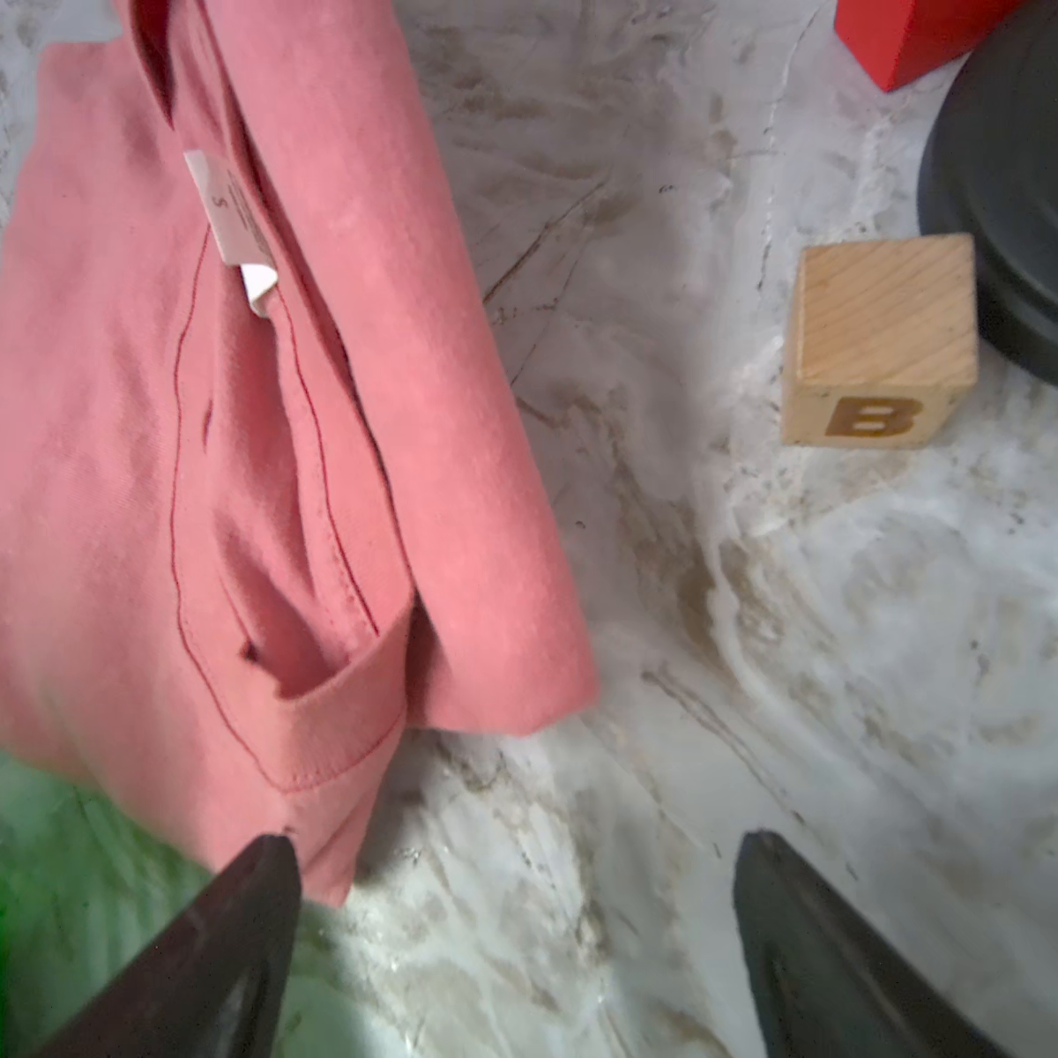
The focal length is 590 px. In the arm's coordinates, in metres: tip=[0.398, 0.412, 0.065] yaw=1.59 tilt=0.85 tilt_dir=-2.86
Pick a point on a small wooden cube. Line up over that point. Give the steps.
Small wooden cube: at (875, 339)
Going straight down, the gripper lands at: (575, 833)
Error right in the image: about 0.067 m
Error up in the image: about 0.085 m
Image right, in the arm's axes = (cos(yaw), sin(yaw)) = (cos(1.59), sin(1.59)) = (-0.019, 1.000)
Image up, in the arm's axes = (-sin(yaw), cos(yaw)) = (-1.000, -0.019)
Move = error right * image right + error up * image up = 0.067 * (-0.019, 1.000) + 0.085 * (-1.000, -0.019) = (-0.086, 0.065) m
Target = tip + move = (0.398, 0.412) + (-0.086, 0.065) = (0.312, 0.477) m
Length of the move = sqrt((-0.086)^2 + 0.065^2) = 0.108 m
Lined up before moving (within 0.02 m)? 0.108 >= 0.02, so no
